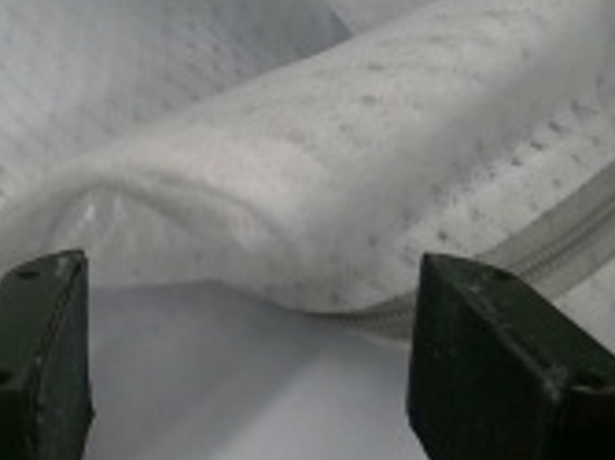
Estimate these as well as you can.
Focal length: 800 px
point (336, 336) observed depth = 15.8 centimeters
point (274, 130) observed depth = 11.8 centimeters
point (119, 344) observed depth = 13.4 centimeters
